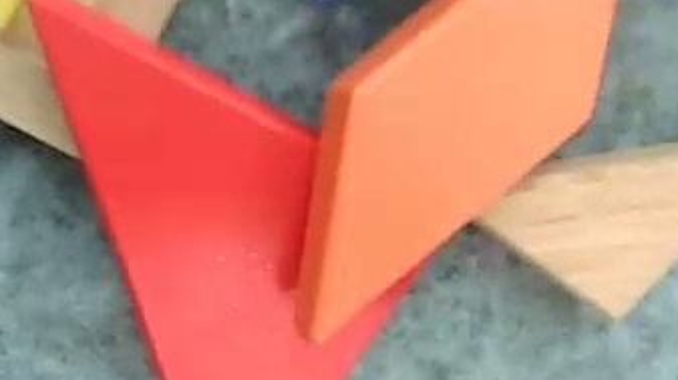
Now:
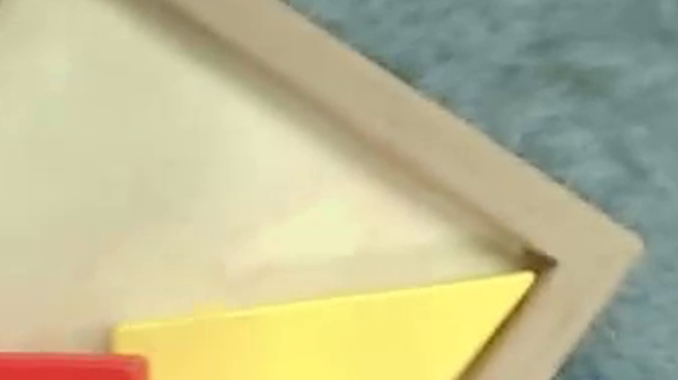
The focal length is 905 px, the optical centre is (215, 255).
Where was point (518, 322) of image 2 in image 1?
out of view
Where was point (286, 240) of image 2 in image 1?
out of view
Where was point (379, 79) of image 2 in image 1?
out of view
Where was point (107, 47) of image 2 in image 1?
out of view
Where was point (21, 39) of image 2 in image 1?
out of view
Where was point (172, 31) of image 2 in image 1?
out of view
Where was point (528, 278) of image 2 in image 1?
out of view
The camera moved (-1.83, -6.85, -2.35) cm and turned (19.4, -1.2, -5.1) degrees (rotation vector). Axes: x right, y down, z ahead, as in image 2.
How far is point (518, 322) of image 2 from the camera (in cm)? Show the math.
Match in image 1: out of view, so can't triangulate
Depth by eye: about 14.5 cm
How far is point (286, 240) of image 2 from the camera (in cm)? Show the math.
Match in image 1: out of view, so can't triangulate
Depth by eye: about 15.3 cm
